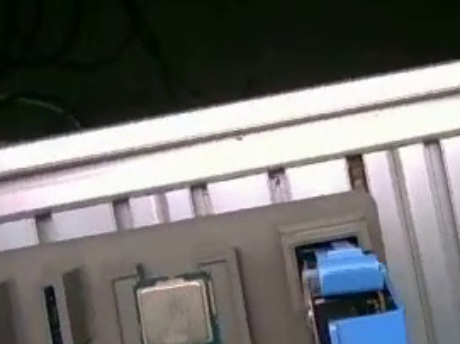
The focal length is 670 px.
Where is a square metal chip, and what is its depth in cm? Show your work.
Pixel: (175, 305)
Edge pixels: (141, 322), (213, 311)
Span in the image = sqrt((213 - 141)**2 + (322 - 311)**2) = 73 px
True span ~ 3.4 cm
Depth = focal length * true span / span in the image = 670 * 3.4 / 73 = 31.2 cm
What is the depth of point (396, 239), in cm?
34.0
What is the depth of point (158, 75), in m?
1.183
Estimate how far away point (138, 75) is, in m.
1.183
